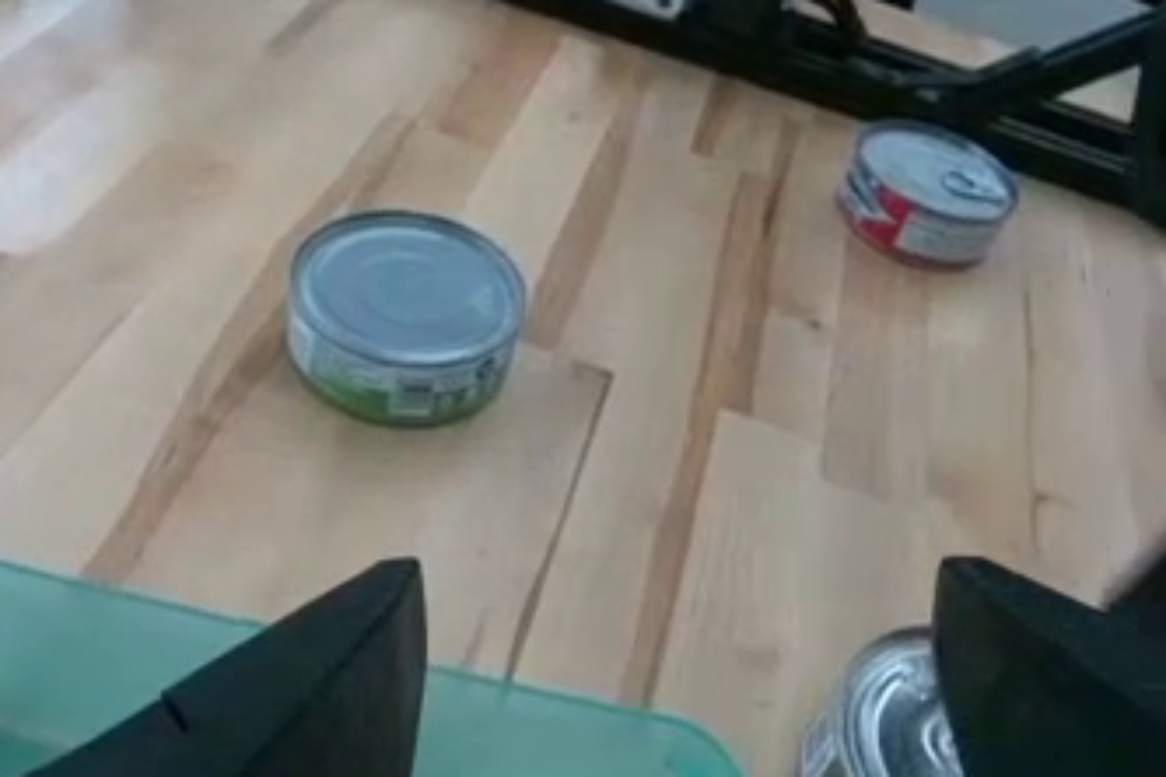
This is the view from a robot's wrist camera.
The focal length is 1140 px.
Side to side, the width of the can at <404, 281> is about 8 cm.
